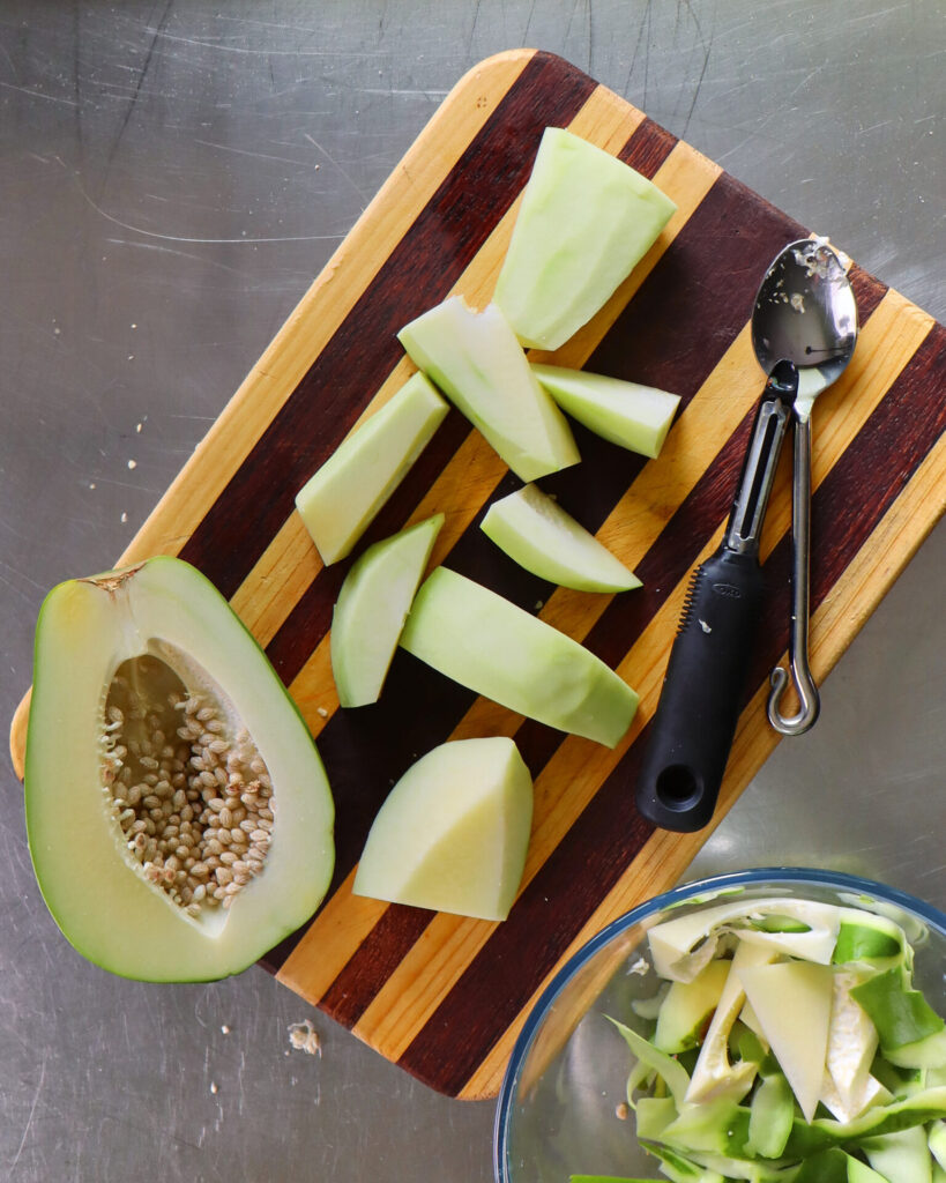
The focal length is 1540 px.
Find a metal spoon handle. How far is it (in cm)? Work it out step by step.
Position in the image: (798, 599)
Edges: (794, 734), (807, 414)
Size in pixels = sqrt((807 - 794)**2 + (734 - 414)**2) = 320 px
Real size ~ 12.1 cm
Distance from the camera = focal length * real size / size in pixels = 1540 * 12.1 / 320 = 58.2 cm
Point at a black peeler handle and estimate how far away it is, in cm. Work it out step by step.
Position in the image: (714, 639)
Edges: (668, 827), (786, 362)
Size in pixels = sqrt((786 - 668)**2 + (827 - 362)**2) = 480 px
Real size ~ 17.7 cm
Distance from the camera = focal length * real size / size in pixels = 1540 * 17.7 / 480 = 56.8 cm
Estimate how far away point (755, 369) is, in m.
0.591
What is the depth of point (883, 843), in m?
0.652
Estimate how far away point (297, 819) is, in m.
0.564
